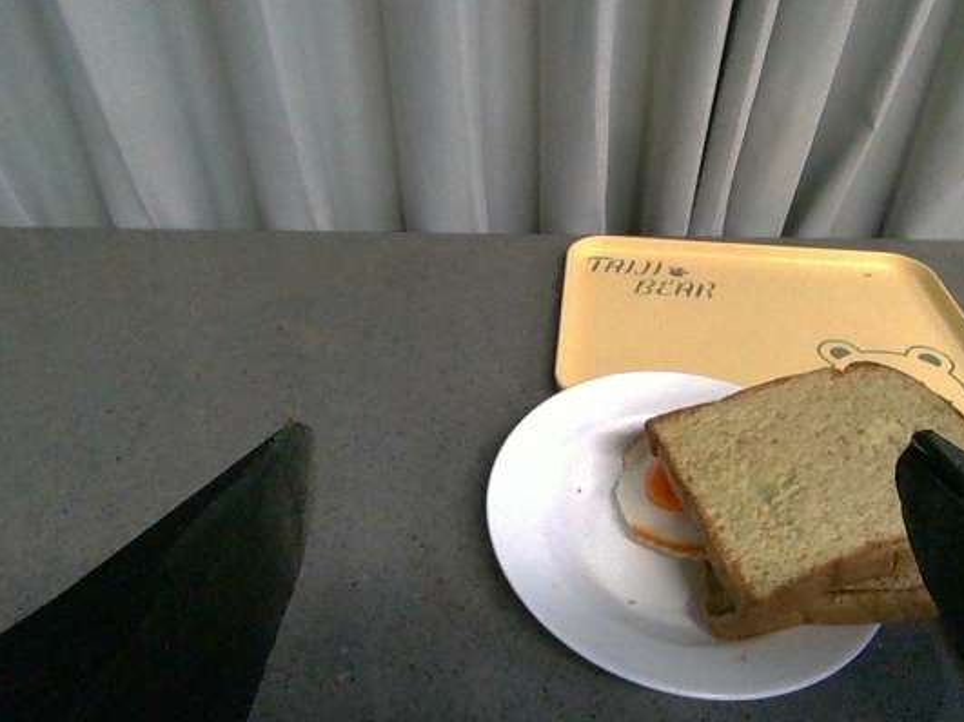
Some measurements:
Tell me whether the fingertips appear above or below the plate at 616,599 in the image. above
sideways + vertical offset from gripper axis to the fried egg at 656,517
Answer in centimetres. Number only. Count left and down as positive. (-5.3, 21.5)
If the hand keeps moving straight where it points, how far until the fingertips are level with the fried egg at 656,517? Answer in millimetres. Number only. 188
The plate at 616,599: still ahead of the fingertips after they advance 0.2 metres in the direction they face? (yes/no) no
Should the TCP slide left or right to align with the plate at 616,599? right
